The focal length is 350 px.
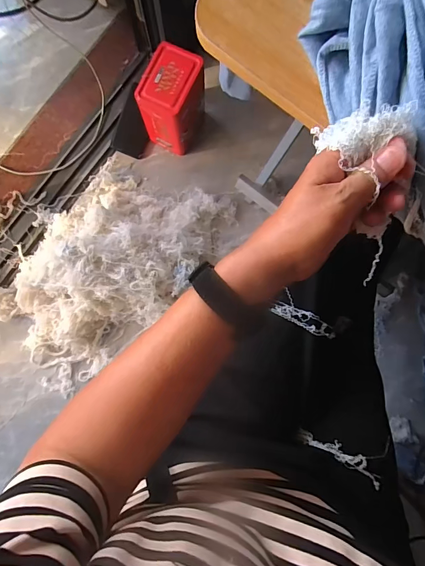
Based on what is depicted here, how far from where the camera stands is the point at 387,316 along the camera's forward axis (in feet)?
2.62

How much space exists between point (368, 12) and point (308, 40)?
0.165 feet

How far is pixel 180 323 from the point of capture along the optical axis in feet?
0.81

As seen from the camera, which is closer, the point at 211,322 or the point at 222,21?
the point at 211,322

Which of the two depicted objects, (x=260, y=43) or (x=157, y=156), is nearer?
(x=260, y=43)

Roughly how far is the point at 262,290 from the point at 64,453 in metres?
0.17

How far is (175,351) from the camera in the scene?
9.70 inches

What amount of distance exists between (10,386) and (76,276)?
0.33m

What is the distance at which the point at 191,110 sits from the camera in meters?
0.70

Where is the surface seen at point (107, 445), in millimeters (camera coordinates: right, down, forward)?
(-72, 112, 239)

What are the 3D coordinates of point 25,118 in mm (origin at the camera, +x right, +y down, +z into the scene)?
(-434, -383, 809)

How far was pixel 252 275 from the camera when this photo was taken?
0.787ft

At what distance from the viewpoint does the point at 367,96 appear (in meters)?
0.27

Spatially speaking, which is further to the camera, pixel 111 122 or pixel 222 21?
pixel 111 122

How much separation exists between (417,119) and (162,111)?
1.647 feet

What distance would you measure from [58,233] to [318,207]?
693 mm

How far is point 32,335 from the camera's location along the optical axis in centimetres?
77.9

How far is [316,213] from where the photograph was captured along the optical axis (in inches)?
9.12

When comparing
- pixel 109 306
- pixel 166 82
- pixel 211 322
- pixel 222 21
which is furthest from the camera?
pixel 109 306

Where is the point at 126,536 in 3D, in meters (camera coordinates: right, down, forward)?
(-0.052, 0.153, 0.210)

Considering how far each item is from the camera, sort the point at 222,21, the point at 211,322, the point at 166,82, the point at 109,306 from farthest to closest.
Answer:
the point at 109,306, the point at 166,82, the point at 222,21, the point at 211,322

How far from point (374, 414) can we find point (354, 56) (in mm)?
414

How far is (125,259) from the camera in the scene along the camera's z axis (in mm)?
712
